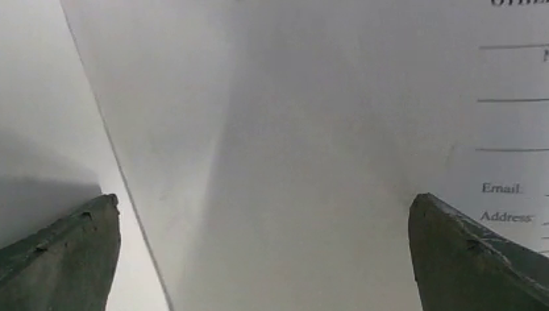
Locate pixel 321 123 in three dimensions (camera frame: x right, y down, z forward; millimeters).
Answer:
(12, -8, 144)

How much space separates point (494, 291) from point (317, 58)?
6.6 cm

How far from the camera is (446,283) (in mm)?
119

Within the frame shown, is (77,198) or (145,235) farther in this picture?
(145,235)

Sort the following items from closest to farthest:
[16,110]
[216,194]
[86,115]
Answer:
[16,110] < [86,115] < [216,194]

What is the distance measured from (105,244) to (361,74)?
0.076 metres

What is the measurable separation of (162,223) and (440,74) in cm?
9.0

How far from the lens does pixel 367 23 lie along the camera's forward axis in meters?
0.129

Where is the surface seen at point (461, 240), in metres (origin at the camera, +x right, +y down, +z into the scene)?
(0.036, 0.016, 0.110)

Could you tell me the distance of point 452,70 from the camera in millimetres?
131

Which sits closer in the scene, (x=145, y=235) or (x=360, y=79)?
(x=360, y=79)

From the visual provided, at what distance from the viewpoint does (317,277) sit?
0.558 ft

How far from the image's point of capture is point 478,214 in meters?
0.147

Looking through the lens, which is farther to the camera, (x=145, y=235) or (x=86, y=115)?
(x=145, y=235)

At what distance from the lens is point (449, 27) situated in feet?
0.413

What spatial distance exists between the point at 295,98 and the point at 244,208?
0.128 feet

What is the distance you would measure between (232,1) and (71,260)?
0.218ft

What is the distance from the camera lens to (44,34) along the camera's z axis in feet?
0.392

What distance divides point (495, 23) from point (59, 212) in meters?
0.109

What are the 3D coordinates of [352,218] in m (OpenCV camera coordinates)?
(0.021, 0.017, 0.157)

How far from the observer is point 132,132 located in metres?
0.150

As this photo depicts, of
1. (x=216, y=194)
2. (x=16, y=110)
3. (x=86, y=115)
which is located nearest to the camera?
(x=16, y=110)

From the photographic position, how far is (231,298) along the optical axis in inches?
7.22
